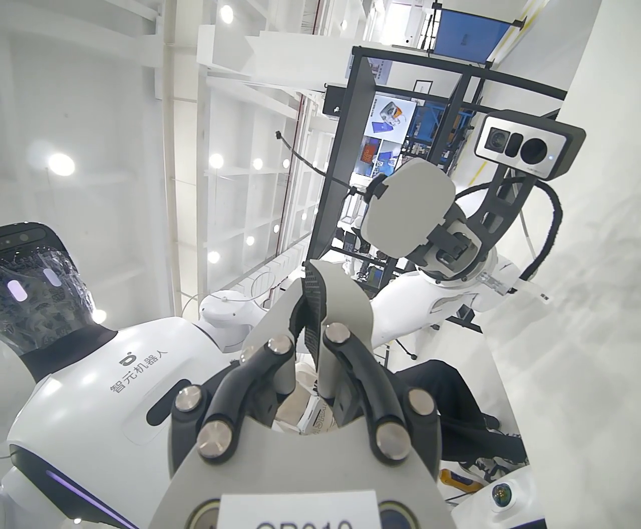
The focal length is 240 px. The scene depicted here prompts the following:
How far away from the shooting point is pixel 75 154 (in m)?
2.11

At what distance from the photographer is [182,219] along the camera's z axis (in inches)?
125.90

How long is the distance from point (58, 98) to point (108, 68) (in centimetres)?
55.3

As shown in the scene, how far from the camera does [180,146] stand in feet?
9.22

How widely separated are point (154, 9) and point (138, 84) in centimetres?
80.4

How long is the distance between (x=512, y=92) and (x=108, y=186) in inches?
168.29

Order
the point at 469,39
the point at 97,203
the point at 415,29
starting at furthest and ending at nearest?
the point at 415,29, the point at 469,39, the point at 97,203

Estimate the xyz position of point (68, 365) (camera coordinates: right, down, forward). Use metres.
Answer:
(-0.346, 0.146, 0.335)

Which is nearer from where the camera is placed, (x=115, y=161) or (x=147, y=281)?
(x=115, y=161)

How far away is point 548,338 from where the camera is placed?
0.810 ft

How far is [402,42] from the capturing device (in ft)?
11.87

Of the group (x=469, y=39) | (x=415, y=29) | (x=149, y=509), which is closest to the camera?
(x=149, y=509)

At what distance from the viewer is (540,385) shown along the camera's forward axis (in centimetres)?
23.6

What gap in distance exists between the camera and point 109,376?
30.2cm

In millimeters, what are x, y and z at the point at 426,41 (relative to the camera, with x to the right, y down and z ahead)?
(1738, -3282, 3294)

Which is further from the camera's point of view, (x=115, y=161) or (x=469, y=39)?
(x=469, y=39)

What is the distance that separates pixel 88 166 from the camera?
224.1 centimetres

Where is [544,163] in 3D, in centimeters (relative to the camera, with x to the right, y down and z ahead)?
(16.5, -7.1, 15.6)

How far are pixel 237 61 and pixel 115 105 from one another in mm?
1460

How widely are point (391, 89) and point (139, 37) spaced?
2763 millimetres

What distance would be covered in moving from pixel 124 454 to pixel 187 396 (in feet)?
1.06

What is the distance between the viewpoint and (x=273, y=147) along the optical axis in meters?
4.28

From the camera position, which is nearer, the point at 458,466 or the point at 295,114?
the point at 458,466
